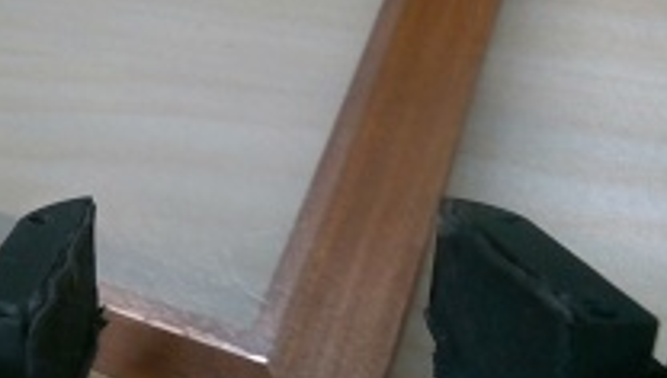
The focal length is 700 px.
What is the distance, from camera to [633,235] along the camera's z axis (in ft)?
0.511

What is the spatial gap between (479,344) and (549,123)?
3.62 inches

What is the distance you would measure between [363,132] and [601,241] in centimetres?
6.1

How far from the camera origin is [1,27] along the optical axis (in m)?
0.205

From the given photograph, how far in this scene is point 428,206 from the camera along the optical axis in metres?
0.118

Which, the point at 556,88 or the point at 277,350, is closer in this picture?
the point at 277,350

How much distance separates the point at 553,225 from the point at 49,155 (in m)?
0.127

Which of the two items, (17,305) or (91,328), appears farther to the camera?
(91,328)

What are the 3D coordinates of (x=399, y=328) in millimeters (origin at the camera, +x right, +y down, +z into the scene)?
(9, 21, 106)

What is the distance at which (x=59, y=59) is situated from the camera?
0.196 m

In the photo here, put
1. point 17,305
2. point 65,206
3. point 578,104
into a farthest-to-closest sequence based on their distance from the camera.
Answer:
point 578,104 > point 65,206 > point 17,305

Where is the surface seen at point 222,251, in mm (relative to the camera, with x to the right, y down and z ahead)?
(-27, 15, 165)

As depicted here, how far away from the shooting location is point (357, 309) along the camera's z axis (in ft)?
0.359

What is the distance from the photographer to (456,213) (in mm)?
94

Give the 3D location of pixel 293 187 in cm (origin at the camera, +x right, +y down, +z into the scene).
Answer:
(-1.0, 0.0, 16.9)

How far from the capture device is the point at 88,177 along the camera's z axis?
0.178 m

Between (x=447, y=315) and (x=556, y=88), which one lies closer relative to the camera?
(x=447, y=315)

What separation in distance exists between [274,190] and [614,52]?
8.3cm

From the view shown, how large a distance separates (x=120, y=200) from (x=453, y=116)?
90mm

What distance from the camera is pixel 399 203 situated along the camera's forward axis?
0.119 meters

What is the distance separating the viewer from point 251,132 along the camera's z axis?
177 mm

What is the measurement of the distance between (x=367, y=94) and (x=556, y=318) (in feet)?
0.237

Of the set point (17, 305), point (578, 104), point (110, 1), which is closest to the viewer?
point (17, 305)
